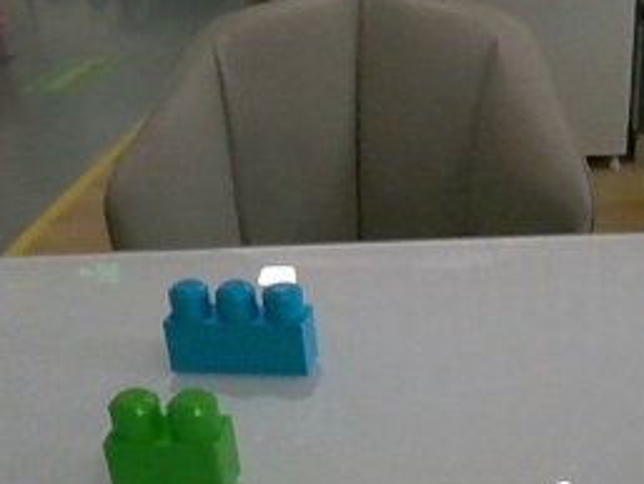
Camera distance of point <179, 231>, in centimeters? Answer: 104.9 cm
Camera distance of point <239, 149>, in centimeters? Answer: 107.6 cm
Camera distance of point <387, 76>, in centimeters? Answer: 103.3 cm
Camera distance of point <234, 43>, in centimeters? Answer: 106.3 cm
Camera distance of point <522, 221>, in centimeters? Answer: 98.6 cm
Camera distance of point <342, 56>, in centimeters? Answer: 104.5 cm
